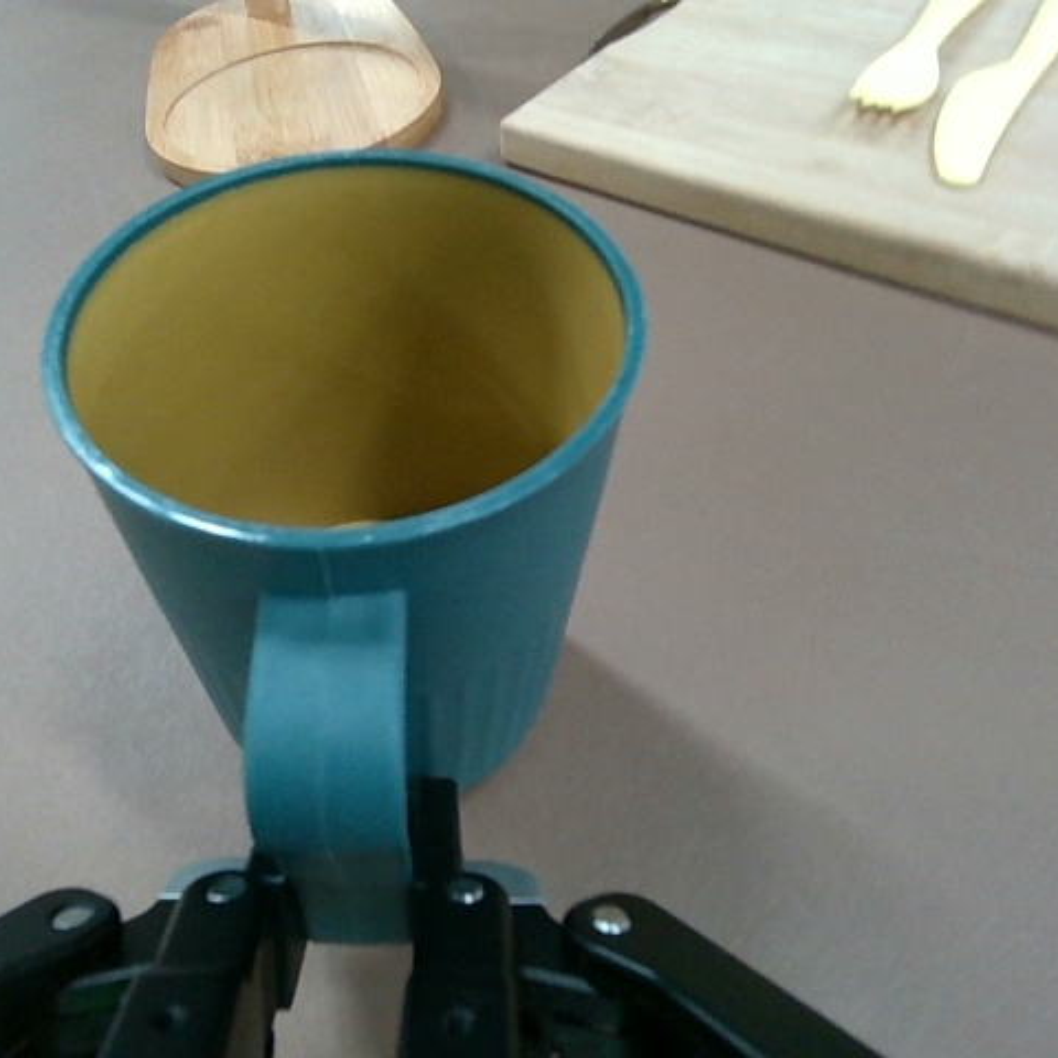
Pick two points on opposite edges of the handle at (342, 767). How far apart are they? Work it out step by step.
Actual span ≈ 1.8 cm
Opposite edges: (246, 769), (407, 766)
Apparent span = √((407 − 246)² + (769 − 766)²) = 161 px
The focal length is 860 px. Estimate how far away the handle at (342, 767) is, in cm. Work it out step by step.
Depth = focal length × actual span ÷ apparent span = 860 × 1.8 ÷ 161 = 9.6 cm
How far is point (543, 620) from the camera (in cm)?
12.9
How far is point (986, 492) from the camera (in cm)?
21.7
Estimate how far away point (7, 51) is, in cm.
50.1
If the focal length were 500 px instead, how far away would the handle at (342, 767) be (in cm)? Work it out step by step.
Depth = focal length × actual span ÷ apparent span = 500 × 1.8 ÷ 161 = 5.6 cm
